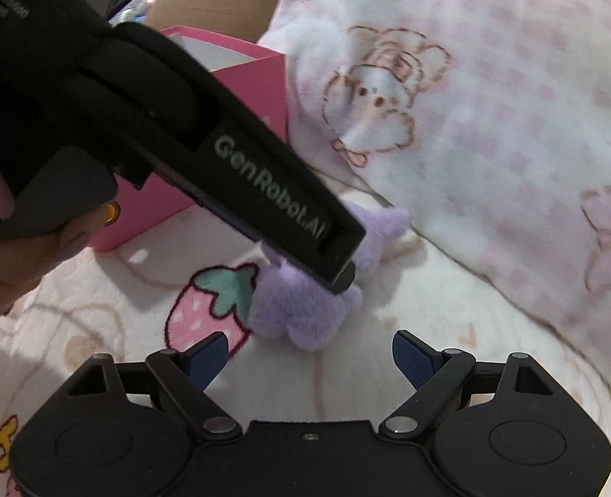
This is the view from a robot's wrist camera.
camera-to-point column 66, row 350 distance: 15.7 centimetres
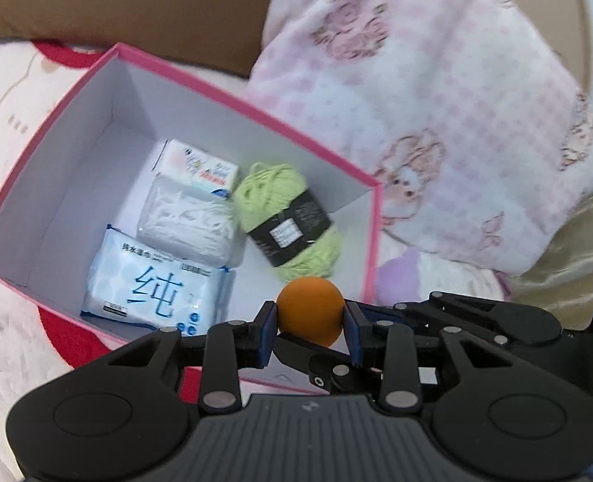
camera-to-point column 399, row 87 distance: 27.7 centimetres
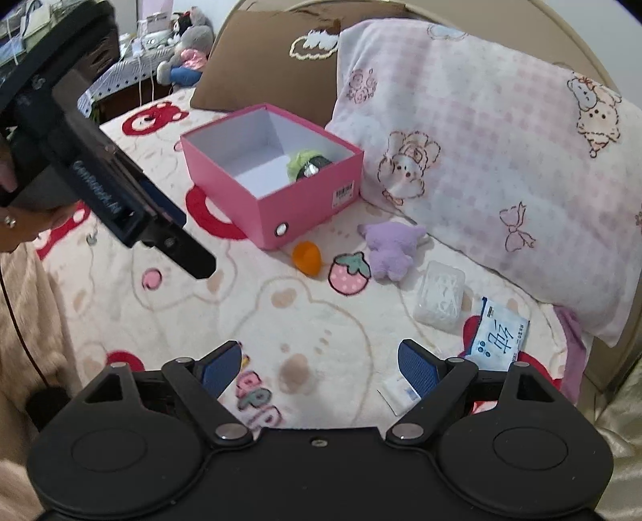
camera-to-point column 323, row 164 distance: 47.0 centimetres
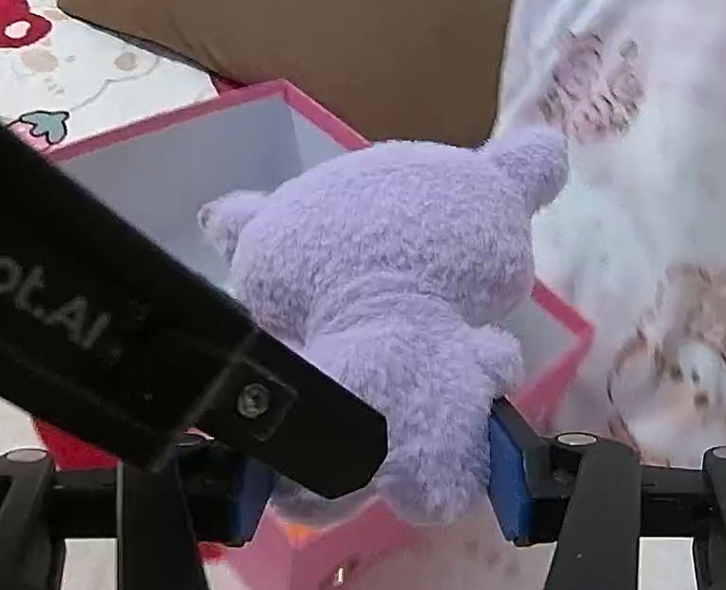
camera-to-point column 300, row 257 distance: 14.9 centimetres
